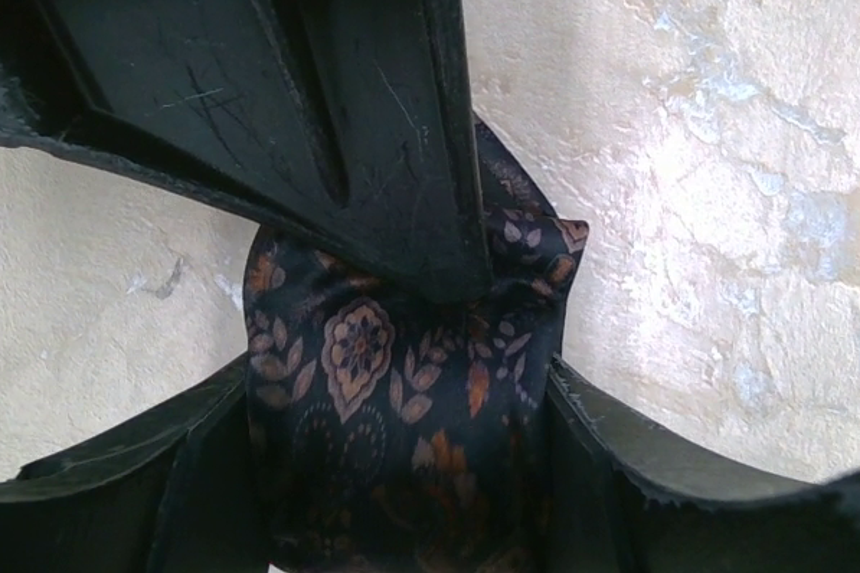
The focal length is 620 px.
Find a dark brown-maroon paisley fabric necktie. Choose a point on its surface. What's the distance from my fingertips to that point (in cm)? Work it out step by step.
Where the fingertips would meet: pixel (406, 347), depth ≈ 14.8 cm
Dark brown-maroon paisley fabric necktie: pixel (396, 382), depth ≈ 10.9 cm
Forward = object depth − fingertip depth = 10.9 − 14.8 = -3.9 cm
Right of the fingertips ≈ 0.0 cm
Down from the fingertips ≈ 0.0 cm
Total distance = √(forward² + right² + down²) = √((-3.9)² + 0.0² + 0.0²) = 3.9 cm
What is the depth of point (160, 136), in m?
0.094
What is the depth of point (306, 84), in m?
0.089
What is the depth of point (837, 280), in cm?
16.3
